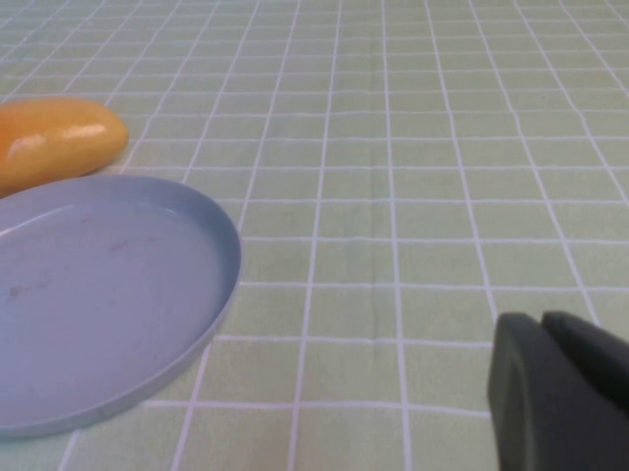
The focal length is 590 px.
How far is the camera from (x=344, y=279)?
1.151ft

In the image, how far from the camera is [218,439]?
271 mm

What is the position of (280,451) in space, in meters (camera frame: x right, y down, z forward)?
(-0.014, 0.090, 0.265)

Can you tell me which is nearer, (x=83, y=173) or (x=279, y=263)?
(x=279, y=263)

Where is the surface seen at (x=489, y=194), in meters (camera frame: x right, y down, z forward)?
(0.123, -0.037, 0.414)

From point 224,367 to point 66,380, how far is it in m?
0.078

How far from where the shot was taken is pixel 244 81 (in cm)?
57.3

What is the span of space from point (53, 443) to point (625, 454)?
0.868 ft

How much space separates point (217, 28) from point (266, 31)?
2.26 inches

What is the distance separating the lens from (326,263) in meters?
0.362

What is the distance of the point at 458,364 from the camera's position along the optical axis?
30.0 cm

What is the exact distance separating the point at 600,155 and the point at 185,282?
1.050 feet

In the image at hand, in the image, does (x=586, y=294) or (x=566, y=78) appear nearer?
(x=586, y=294)

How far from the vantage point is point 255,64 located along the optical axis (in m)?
0.605

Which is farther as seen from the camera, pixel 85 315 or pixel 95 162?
pixel 95 162

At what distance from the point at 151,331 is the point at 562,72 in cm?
45.9

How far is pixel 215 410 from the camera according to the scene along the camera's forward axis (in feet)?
0.928

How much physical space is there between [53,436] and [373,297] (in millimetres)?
175

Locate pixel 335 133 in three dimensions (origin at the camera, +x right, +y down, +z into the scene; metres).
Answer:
(0.019, -0.094, 0.490)

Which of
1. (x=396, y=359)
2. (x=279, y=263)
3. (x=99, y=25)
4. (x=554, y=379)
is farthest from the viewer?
(x=99, y=25)

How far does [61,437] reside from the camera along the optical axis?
0.904 ft

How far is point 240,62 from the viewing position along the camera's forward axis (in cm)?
61.0

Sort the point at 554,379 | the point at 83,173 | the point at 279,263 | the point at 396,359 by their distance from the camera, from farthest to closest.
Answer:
the point at 83,173
the point at 279,263
the point at 396,359
the point at 554,379
